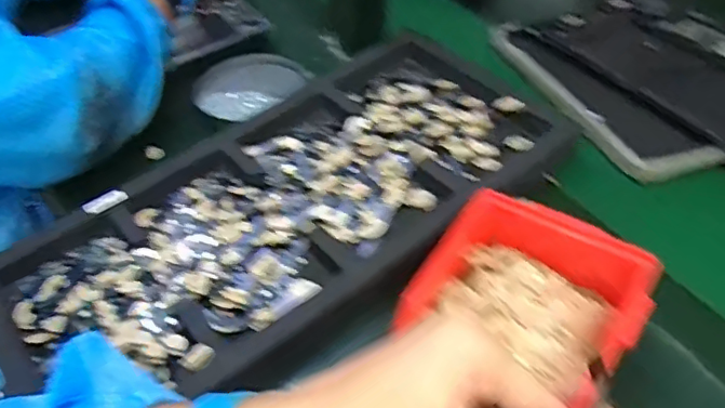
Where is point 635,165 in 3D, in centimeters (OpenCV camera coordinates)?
(23.1, -3.3, 55.2)

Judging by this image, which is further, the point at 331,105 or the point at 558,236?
the point at 331,105

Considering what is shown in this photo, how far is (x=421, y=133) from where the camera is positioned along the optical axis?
569 millimetres

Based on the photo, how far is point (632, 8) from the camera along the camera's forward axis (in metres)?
0.699

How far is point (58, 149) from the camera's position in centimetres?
52.9

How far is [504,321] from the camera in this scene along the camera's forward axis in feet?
1.394

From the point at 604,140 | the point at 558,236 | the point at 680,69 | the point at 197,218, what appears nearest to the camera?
the point at 558,236

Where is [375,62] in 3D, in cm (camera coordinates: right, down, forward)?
(1.1, -14.4, 63.2)

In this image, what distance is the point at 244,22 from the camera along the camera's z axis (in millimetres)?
713

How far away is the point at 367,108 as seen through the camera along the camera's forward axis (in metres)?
0.601

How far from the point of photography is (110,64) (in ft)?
1.765

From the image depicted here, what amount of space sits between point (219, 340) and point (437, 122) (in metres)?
0.280

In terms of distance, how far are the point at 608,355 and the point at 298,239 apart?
23.7 centimetres

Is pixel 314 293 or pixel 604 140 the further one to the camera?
pixel 604 140

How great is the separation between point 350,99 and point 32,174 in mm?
308

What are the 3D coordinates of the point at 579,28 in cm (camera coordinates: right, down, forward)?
(23.6, -19.3, 70.5)

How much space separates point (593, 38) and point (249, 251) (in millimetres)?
448

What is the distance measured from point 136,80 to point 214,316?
0.236 meters

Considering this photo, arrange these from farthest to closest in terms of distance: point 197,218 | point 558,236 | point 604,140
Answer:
1. point 604,140
2. point 197,218
3. point 558,236

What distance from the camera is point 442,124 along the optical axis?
577 mm

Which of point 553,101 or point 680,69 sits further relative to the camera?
point 680,69

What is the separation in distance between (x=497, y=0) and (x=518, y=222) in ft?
1.536

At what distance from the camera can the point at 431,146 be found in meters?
0.557
